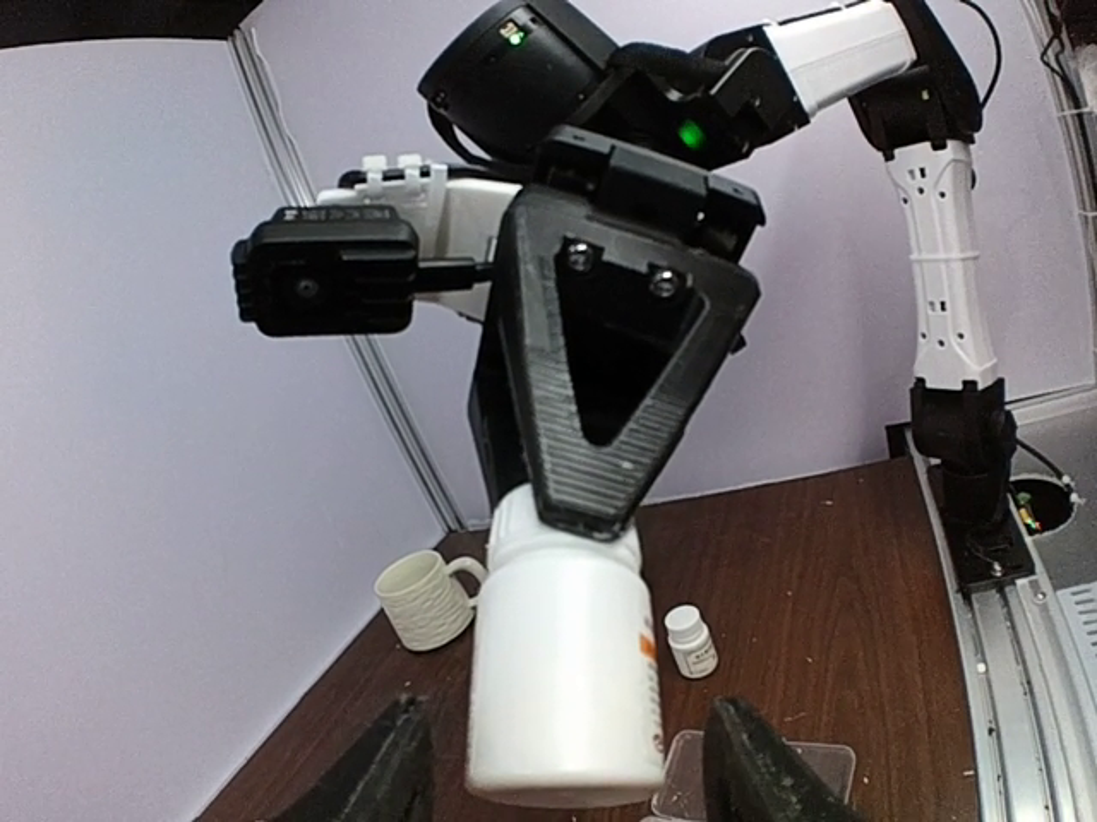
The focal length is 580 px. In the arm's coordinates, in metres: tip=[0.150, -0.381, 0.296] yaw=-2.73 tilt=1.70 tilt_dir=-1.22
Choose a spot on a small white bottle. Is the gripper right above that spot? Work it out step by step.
Small white bottle: pixel (688, 632)
Going straight down, the gripper lands at: (570, 727)
Offset right in the image ≈ 0.014 m
Offset up in the image ≈ 0.290 m
Image right, in the arm's axes = (cos(yaw), sin(yaw)) = (cos(-2.73), sin(-2.73)) = (-0.916, -0.400)
Image up, in the arm's axes = (-sin(yaw), cos(yaw)) = (0.400, -0.916)
Move = offset right × image right + offset up × image up = 0.014 × (-0.916, -0.400) + 0.290 × (0.400, -0.916) = (0.103, -0.271) m
Target = tip + move = (0.150, -0.381) + (0.103, -0.271) = (0.253, -0.652) m
Length of the move = √(0.103² + (-0.271)²) = 0.290 m
Lined up (within 0.02 m)? 0.290 ≥ 0.02, so no
